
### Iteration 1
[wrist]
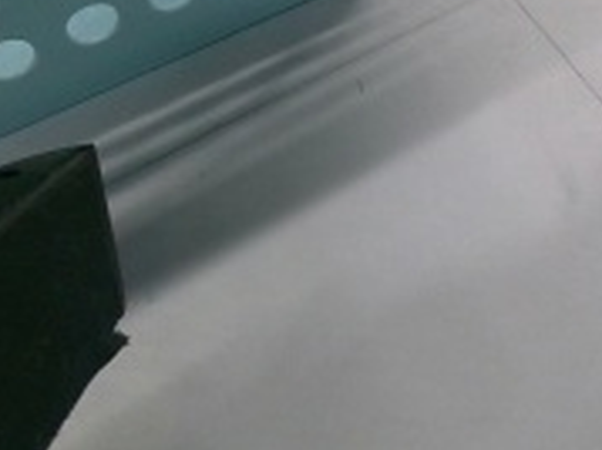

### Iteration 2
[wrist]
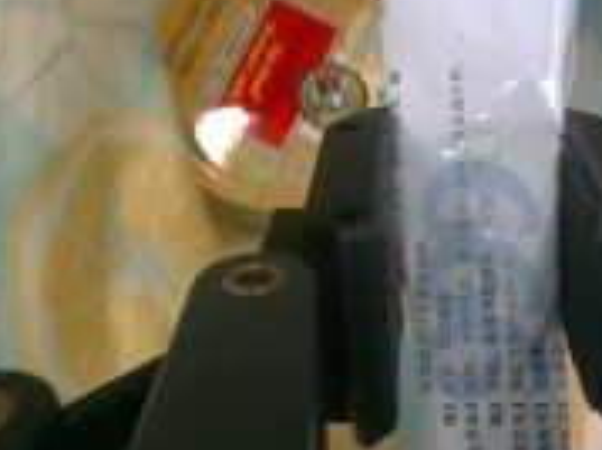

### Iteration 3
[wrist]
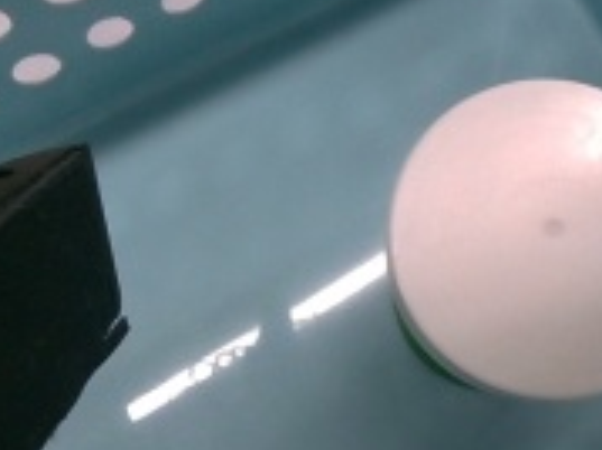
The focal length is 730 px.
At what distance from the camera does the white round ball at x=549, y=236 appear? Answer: approximately 85 millimetres
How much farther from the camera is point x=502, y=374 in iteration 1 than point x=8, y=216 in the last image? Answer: 53 millimetres
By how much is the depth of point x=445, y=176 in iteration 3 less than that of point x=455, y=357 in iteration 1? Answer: 40 millimetres
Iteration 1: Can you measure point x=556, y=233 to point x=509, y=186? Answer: approximately 13 millimetres
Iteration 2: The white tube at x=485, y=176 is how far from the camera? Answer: approximately 86 millimetres
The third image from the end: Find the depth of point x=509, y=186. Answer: approximately 141 millimetres
